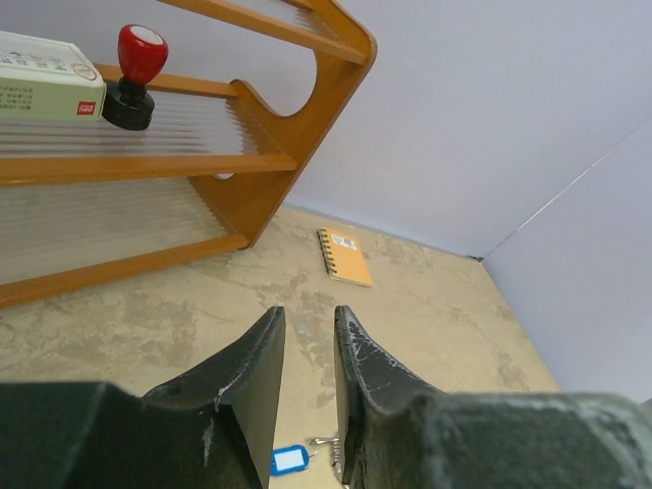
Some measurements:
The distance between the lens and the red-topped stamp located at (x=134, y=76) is thirty-two centimetres.
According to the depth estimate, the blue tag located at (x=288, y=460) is thirty-eight centimetres from the camera.
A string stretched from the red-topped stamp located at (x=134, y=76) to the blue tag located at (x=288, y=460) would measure thirty-seven centimetres.
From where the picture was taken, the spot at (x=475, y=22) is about fifty-five centimetres away.
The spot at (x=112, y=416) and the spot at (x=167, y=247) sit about forty-seven centimetres from each other.
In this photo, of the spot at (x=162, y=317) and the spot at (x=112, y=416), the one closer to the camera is the spot at (x=112, y=416).
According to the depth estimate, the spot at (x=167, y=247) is forty-seven centimetres from the camera.
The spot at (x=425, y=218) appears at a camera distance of eighty-four centimetres.
